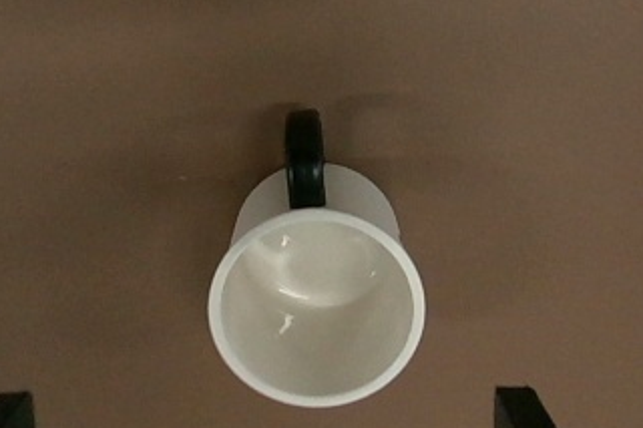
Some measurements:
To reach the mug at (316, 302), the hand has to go right.
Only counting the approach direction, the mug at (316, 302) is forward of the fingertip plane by 10.2 inches.
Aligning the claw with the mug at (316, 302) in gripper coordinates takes 0.5 inches right and 2.8 inches down.
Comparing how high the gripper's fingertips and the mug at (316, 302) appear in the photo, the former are lower.
